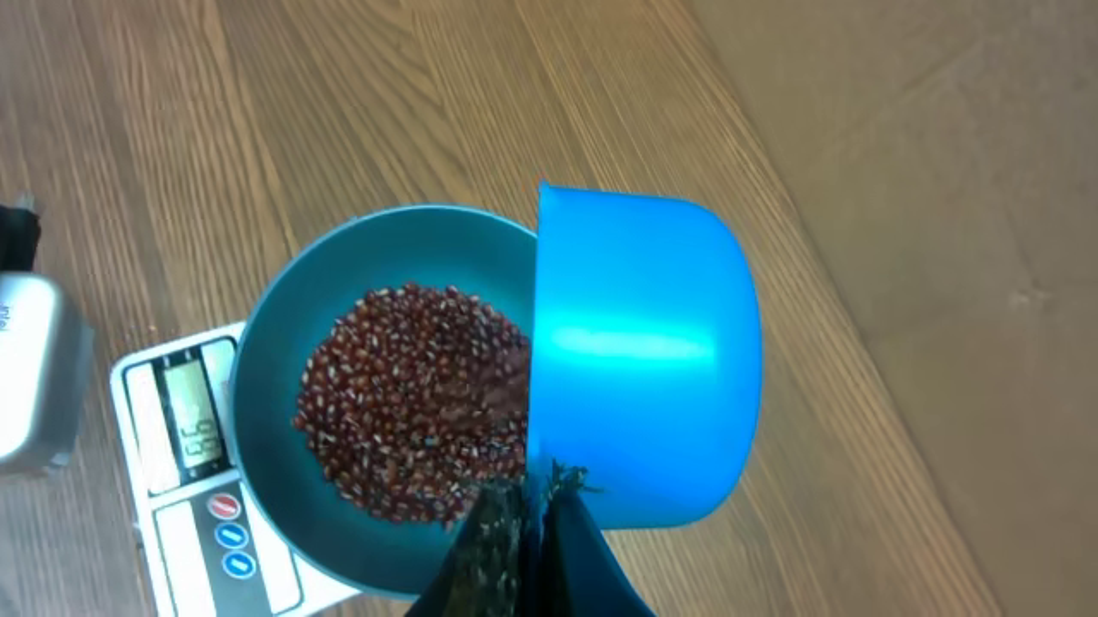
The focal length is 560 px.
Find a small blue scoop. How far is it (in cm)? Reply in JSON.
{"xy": [645, 383], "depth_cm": 9.6}
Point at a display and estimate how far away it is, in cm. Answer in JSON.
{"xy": [184, 377], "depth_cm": 28.5}
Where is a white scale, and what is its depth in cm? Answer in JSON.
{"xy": [227, 571], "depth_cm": 26.5}
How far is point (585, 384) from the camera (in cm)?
9.5
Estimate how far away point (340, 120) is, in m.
0.370
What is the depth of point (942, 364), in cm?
38.5
